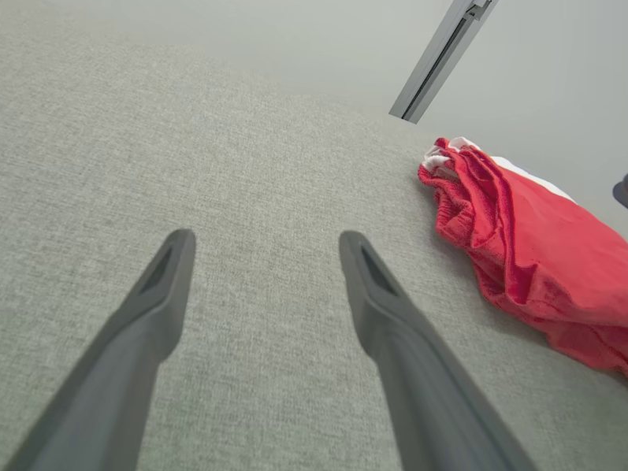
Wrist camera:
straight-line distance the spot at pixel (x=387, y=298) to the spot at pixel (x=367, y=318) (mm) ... 6
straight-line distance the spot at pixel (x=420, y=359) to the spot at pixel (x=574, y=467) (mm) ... 178
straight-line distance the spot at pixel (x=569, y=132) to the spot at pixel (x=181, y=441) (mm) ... 905
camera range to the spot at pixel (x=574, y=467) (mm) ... 189
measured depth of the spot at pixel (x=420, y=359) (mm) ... 70
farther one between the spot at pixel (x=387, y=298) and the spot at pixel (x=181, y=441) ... spot at pixel (x=181, y=441)
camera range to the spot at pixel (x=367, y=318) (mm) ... 83
